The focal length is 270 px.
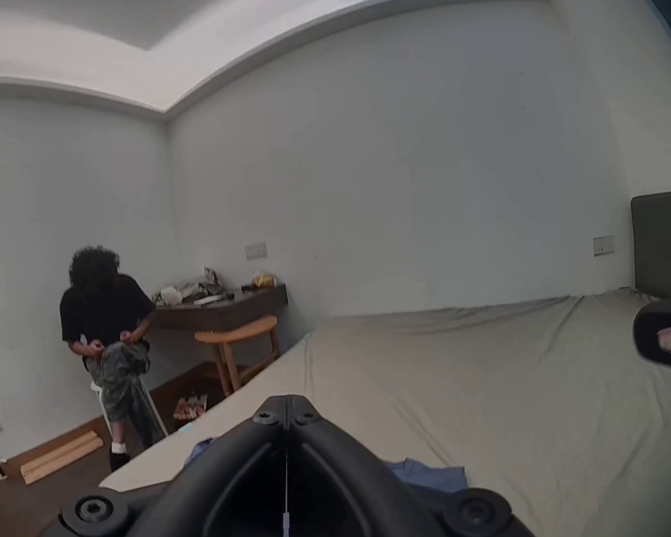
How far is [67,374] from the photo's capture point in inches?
39.71

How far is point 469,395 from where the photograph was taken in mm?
665

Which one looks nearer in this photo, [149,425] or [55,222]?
[149,425]

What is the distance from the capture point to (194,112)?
185.1 centimetres

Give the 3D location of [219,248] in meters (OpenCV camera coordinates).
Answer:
(-0.862, -0.153, 1.925)

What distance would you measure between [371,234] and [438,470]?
126.5 centimetres

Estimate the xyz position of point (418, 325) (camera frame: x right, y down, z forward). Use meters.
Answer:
(0.411, 0.270, 1.292)

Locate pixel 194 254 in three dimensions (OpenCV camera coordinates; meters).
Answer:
(-1.144, -0.124, 2.028)

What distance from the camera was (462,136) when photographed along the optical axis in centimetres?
130.5

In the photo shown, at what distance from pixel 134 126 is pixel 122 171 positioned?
45.4 cm

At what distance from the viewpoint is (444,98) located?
129.8 centimetres

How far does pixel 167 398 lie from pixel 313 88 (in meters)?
2.435

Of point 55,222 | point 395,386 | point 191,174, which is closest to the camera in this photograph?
point 395,386

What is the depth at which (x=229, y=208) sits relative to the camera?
6.056ft

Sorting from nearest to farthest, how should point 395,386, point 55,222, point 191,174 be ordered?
1. point 395,386
2. point 55,222
3. point 191,174

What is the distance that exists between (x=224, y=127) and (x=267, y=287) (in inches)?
49.44

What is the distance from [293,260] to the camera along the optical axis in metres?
1.733

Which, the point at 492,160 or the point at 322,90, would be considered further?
the point at 322,90

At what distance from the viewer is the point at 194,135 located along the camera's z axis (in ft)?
6.172

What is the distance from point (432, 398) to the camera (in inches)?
27.03

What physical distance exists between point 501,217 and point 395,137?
2.353 ft

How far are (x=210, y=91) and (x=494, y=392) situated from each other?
98.08 inches

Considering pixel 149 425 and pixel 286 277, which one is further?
pixel 286 277
